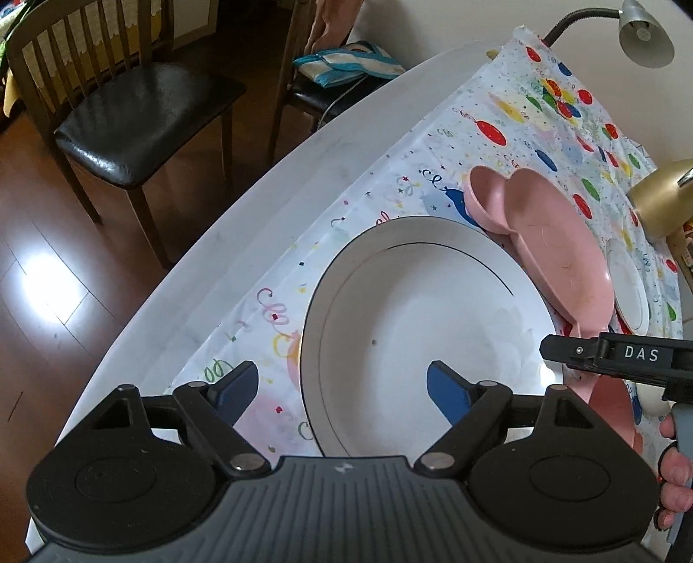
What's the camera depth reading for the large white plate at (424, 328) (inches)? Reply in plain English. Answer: In camera coordinates, the large white plate at (424, 328) has a depth of 8.5 inches.
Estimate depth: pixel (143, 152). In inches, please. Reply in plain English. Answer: From where the picture was taken, pixel (143, 152) is about 21.4 inches away.
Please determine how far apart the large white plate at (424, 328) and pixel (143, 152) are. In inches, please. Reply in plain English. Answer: The segment joining the large white plate at (424, 328) and pixel (143, 152) has a length of 26.0 inches.
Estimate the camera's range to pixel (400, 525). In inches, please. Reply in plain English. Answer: The depth of pixel (400, 525) is 1.7 inches.
